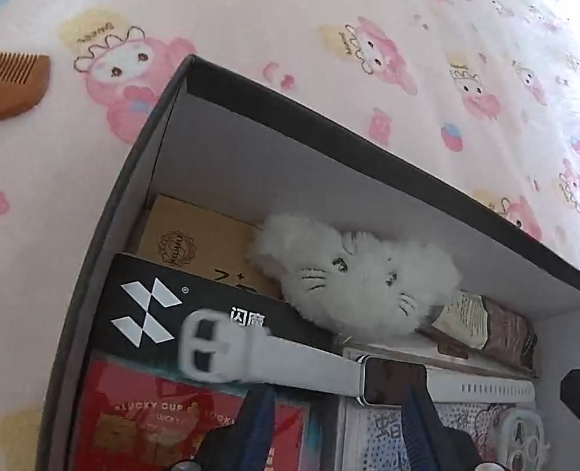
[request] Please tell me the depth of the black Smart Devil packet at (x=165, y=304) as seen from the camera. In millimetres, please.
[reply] That's 154 mm.
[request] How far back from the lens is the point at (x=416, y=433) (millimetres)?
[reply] It's 90 mm away.
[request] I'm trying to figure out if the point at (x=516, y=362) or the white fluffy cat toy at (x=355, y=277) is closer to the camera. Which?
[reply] That would be the white fluffy cat toy at (x=355, y=277).
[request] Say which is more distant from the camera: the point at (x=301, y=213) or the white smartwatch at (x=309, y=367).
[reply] The point at (x=301, y=213) is the farther one.
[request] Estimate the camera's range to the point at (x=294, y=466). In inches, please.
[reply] 5.8 in from the camera.
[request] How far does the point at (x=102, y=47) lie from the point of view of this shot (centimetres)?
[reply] It's roughly 20.7 cm from the lens.
